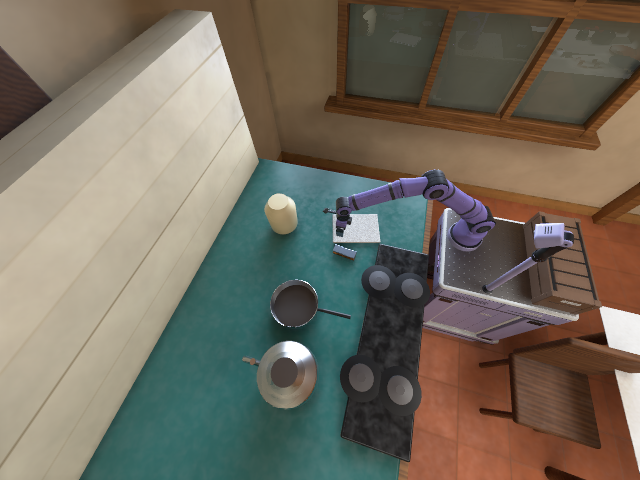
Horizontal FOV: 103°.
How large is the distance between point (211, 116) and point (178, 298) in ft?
3.357

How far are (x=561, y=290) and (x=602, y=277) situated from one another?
73.41 inches

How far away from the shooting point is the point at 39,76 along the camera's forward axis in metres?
0.931

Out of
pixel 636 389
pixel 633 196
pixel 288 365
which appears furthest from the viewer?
pixel 633 196

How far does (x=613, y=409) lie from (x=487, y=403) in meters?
0.902

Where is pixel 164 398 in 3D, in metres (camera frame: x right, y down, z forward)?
(-0.749, 0.763, 1.230)

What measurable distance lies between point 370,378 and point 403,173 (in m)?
2.389

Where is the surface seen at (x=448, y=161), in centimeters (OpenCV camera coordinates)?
(134.8, -82.4, 268.0)

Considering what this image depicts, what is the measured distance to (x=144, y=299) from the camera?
1.214 metres

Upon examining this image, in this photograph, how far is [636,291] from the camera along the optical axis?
2312 millimetres

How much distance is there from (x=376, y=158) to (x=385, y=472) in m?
2.674

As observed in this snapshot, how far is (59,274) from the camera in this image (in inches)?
33.21

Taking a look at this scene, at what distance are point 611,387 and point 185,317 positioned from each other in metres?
3.107

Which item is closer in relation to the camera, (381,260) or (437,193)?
(437,193)

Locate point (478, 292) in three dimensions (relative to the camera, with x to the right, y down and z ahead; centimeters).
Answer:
(86.9, 28.8, 140.1)

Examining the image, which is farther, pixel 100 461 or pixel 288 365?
pixel 100 461

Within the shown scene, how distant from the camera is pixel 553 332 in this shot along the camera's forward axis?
7.105 feet

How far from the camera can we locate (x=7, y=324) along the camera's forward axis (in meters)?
0.743

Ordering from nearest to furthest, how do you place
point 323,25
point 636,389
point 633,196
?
point 636,389, point 323,25, point 633,196

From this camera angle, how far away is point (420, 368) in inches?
81.39

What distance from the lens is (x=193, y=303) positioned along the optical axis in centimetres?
146.0

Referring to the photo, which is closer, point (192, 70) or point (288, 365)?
point (288, 365)

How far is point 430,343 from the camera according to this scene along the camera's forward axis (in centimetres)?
215.8
